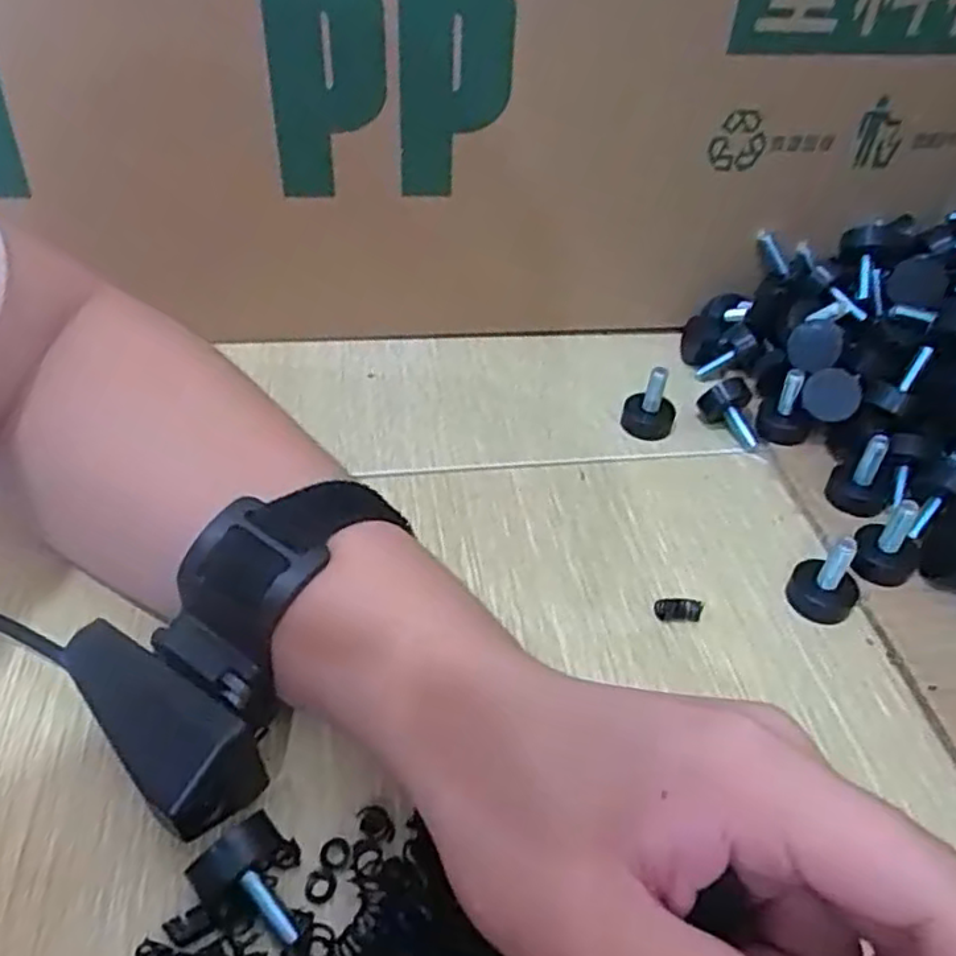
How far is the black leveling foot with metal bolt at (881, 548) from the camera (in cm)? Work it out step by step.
Opposite edges: (901, 502), (901, 584)
Physical size ~ 3.2 cm
Size in pixels = 584 - 502 = 82 px
Focal length ~ 800 px
Distance = focal length * physical size / size in pixels = 800 * 3.2 / 82 = 31.2 cm
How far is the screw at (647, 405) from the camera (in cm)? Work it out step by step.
Opposite edges: (655, 367), (655, 441)
Physical size ~ 3.5 cm
Size in pixels = 441 - 367 = 74 px
Distance = focal length * physical size / size in pixels = 800 * 3.5 / 74 = 37.8 cm
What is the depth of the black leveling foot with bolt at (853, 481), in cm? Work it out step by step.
Opposite edges: (872, 435), (872, 516)
Physical size ~ 3.5 cm
Size in pixels = 516 - 435 = 81 px
Distance = focal length * physical size / size in pixels = 800 * 3.5 / 81 = 34.6 cm
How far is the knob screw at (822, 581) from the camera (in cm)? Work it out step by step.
Opposite edges: (839, 539), (839, 624)
Physical size ~ 3.2 cm
Size in pixels = 624 - 539 = 85 px
Distance = focal length * physical size / size in pixels = 800 * 3.2 / 85 = 30.1 cm
